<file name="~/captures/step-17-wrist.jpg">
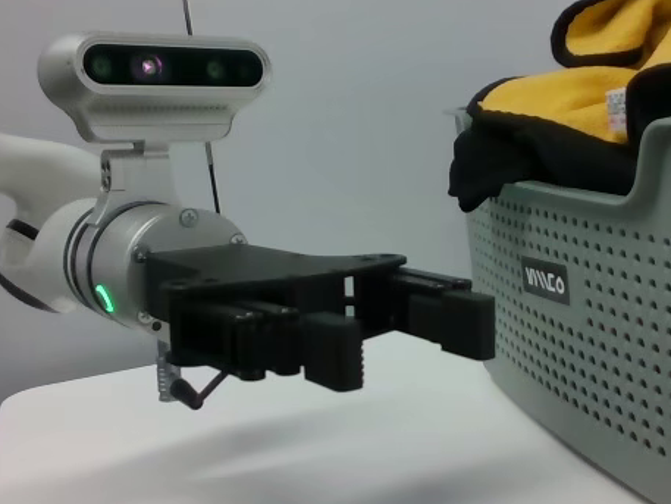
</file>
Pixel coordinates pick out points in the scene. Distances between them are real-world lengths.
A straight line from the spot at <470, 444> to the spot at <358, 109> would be 15.3 inches long.
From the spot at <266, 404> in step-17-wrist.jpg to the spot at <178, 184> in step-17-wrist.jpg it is 9.8 inches.
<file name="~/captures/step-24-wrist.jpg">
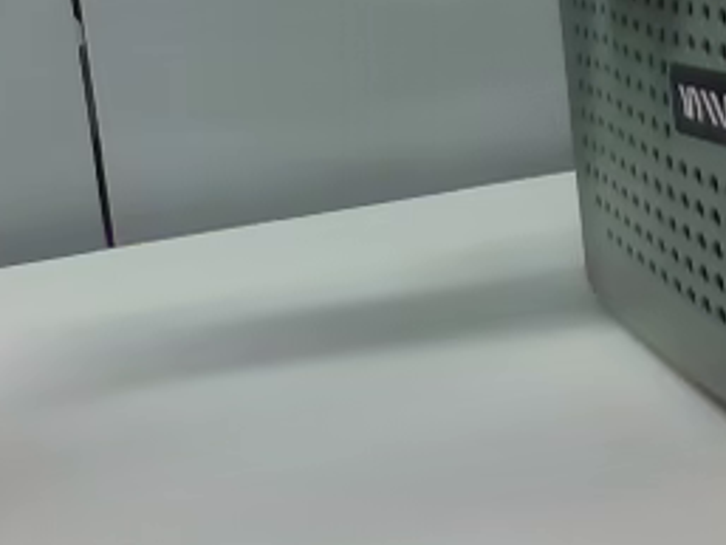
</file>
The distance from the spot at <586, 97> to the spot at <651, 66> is 2.7 inches.
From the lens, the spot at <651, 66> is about 21.5 inches away.
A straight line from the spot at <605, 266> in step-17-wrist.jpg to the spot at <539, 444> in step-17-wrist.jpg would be 5.8 inches long.
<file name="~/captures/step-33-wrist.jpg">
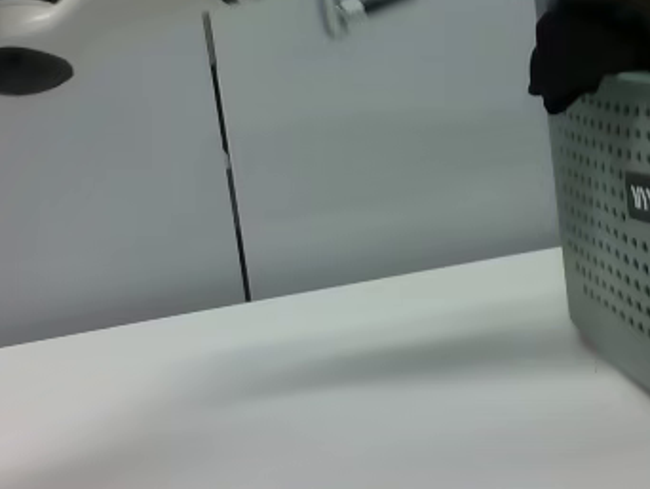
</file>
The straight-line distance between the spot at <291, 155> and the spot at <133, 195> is 4.6 inches.
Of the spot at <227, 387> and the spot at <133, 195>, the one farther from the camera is the spot at <133, 195>.
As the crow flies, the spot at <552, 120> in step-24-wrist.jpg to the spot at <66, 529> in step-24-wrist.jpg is 17.0 inches.
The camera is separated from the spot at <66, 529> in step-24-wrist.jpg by 20.8 inches.
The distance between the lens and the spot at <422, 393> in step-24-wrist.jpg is 23.7 inches.
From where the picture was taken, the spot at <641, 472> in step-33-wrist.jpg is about 19.0 inches away.
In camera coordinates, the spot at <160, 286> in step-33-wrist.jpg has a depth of 33.3 inches.
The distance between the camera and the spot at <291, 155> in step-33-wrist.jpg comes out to 33.1 inches.
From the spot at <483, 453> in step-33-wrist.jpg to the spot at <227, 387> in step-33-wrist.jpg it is 7.3 inches.
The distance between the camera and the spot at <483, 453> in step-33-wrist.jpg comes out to 20.7 inches.
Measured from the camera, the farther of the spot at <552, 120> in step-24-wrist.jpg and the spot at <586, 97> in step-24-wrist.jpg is the spot at <552, 120> in step-24-wrist.jpg.
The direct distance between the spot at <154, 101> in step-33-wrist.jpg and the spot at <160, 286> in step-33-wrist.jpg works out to 5.3 inches.
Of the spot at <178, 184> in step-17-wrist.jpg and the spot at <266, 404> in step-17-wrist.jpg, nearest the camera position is the spot at <266, 404> in step-17-wrist.jpg.
